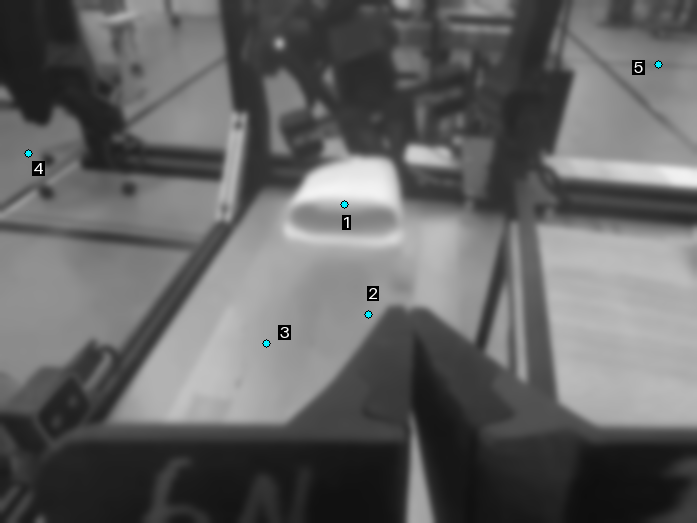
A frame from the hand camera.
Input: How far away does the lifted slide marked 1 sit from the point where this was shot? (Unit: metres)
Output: 0.375 m
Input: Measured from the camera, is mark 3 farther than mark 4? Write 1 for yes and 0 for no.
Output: 0
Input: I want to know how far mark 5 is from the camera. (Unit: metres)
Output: 4.166 m
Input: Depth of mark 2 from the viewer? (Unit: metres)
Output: 0.480 m
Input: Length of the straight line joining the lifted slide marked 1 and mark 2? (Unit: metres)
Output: 0.146 m
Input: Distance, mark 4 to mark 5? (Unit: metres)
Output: 5.022 m
